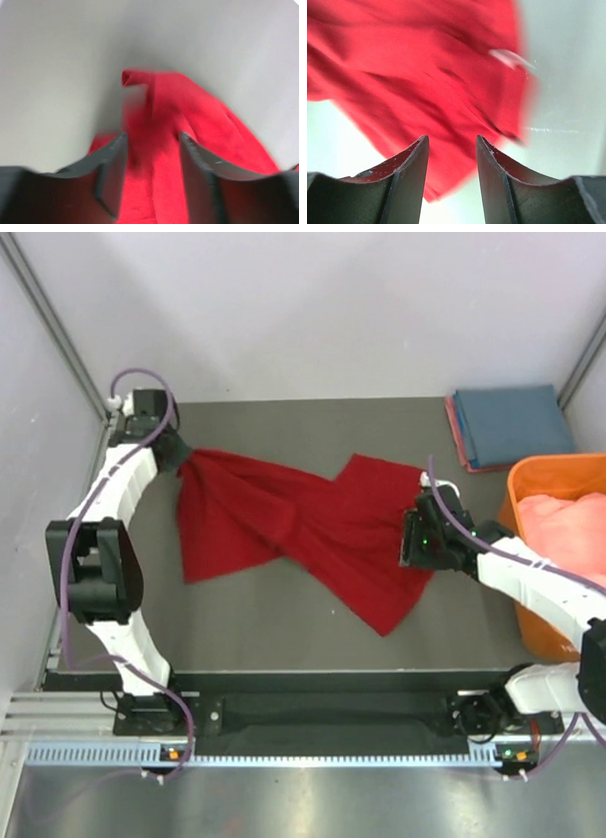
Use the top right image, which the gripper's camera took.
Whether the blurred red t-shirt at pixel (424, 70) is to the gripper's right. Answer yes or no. No.
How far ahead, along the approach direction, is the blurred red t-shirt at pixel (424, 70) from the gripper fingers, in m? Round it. About 0.10 meters, forward only.
